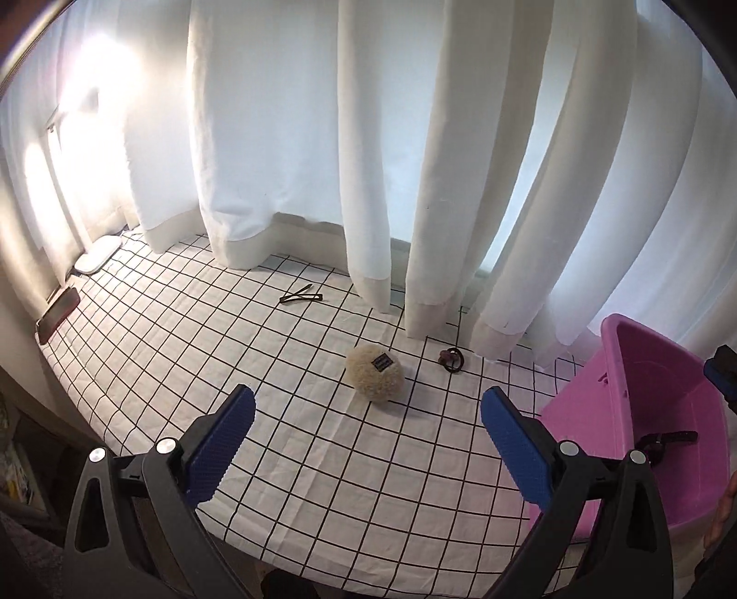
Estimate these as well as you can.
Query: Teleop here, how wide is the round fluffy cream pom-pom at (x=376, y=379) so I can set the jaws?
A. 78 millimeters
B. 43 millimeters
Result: A
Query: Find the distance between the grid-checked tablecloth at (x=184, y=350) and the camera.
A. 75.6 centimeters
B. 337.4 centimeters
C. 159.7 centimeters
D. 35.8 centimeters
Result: D
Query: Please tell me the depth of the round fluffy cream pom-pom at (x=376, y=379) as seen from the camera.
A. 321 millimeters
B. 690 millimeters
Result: A
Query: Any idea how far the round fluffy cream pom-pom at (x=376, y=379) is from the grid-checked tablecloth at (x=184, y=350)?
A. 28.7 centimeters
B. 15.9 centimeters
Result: A
